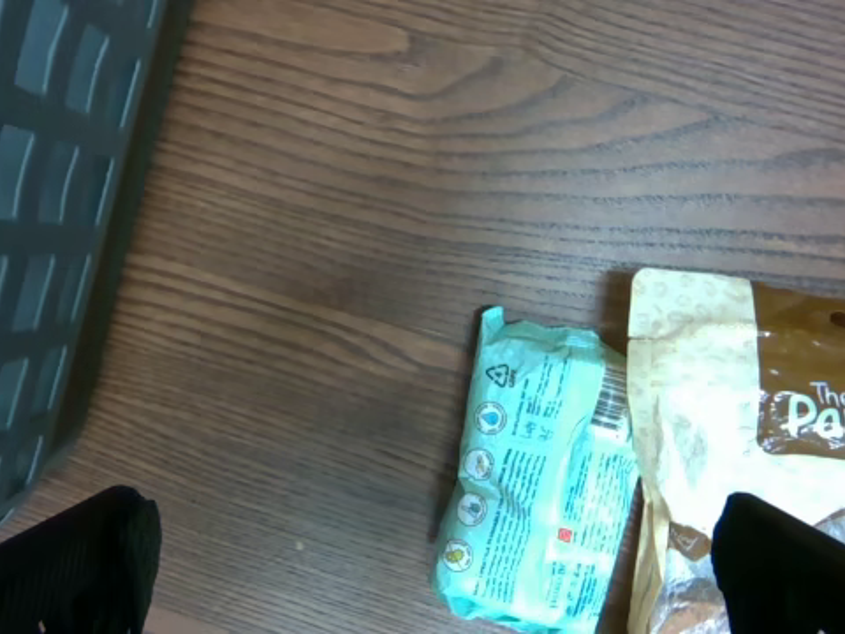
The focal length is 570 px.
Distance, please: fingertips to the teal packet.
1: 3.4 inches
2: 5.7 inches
2

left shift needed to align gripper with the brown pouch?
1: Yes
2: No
2

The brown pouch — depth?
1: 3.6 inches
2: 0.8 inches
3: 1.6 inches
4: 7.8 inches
4

